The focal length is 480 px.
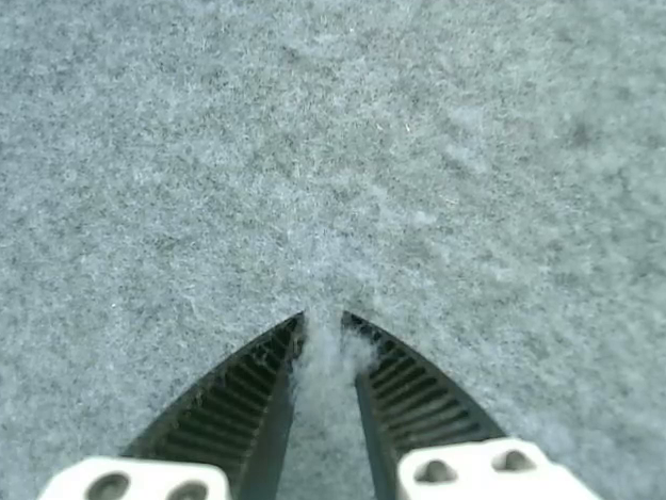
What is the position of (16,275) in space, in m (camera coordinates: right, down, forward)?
(-0.107, 0.009, 0.164)

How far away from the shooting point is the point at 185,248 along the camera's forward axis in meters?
0.15

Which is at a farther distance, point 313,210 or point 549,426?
point 313,210

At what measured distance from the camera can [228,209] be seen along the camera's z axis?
0.15 meters

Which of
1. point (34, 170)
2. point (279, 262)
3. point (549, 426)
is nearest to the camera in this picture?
point (549, 426)

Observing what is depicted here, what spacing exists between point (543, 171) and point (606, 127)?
0.02 m

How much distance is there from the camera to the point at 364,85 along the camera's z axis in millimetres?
153

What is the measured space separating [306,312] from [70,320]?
0.258ft

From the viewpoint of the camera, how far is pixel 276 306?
14.7 centimetres

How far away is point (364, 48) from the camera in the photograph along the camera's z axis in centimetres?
15.5

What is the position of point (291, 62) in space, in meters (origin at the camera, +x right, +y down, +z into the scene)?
(-0.014, -0.062, 0.159)

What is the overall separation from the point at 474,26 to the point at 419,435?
124mm

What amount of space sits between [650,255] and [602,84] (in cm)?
5.1

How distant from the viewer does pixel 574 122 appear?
0.14 meters

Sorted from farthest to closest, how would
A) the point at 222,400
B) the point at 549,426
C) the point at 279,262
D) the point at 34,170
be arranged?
the point at 34,170 → the point at 279,262 → the point at 549,426 → the point at 222,400

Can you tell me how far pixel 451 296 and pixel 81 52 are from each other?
155 mm

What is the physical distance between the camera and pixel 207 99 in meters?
0.16

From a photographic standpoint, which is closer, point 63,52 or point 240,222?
point 240,222

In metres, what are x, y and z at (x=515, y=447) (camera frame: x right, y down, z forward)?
(0.029, 0.031, 0.077)

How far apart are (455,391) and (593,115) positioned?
95mm

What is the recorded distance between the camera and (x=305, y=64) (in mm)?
158

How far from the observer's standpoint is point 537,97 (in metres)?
0.14

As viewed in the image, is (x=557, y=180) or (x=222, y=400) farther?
(x=557, y=180)
